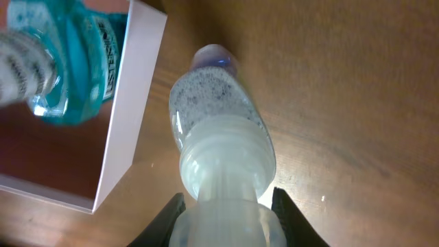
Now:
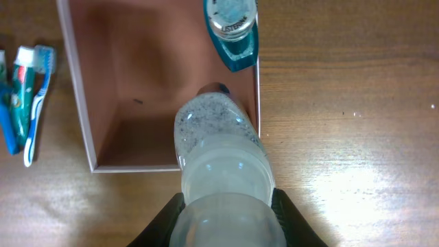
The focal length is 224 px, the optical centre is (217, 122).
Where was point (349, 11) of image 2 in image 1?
[281, 74]
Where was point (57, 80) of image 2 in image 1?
out of view
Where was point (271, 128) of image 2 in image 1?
[157, 160]
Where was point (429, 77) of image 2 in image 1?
[332, 172]
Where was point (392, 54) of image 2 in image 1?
[306, 136]
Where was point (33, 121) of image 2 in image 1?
out of view
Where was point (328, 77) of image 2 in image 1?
hidden
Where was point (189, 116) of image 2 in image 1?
moved
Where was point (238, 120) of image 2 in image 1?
moved
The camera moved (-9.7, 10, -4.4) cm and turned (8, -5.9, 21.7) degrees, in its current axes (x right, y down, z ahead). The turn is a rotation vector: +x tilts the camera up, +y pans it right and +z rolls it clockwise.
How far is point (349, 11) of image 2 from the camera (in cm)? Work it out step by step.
Match in image 1: (281, 74)
Lens distortion: small
Corrected for the turn = (281, 74) rotated by (-8, 5.9, -21.7) degrees = (287, 80)
Shift in y = 80 - 11 = 69 px
Pixels from centre = 80 - 122 = -42 px
Depth = (focal length * move down - pixels from centre * move ahead) / shift = (224 * 10 - (-42) * (-4.4)) / 69 = (2240 - 184.8) / 69 = 2055.2 / 69 = 29.8 cm
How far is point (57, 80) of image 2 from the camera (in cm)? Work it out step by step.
Match in image 1: out of view, so can't triangulate
Depth: about 32.4 cm
